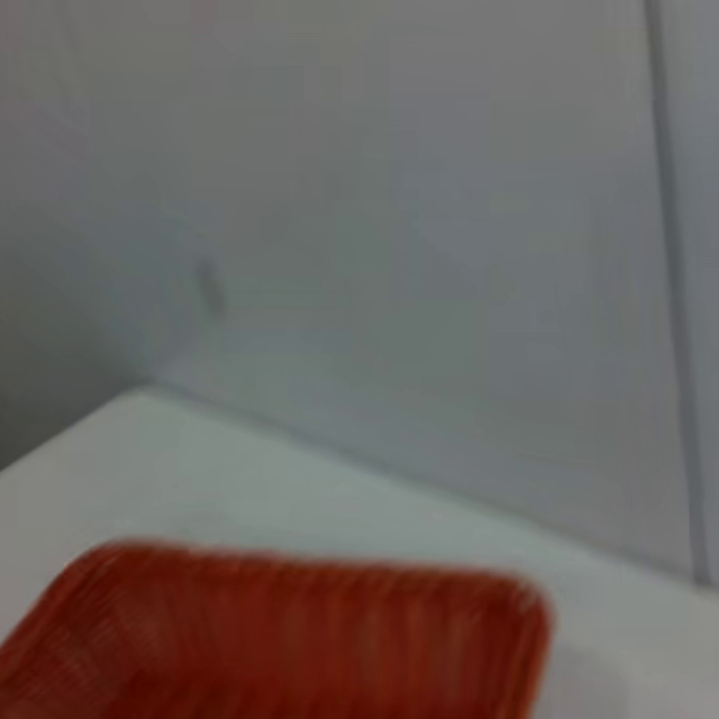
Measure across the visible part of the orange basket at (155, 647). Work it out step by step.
Real size ≈ 30.5 cm
Opposite edges: (2, 646), (546, 646)
Apparent size = 546 − 2 = 544 px
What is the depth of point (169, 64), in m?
0.672
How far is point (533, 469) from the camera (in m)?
0.669
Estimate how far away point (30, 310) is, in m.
1.046
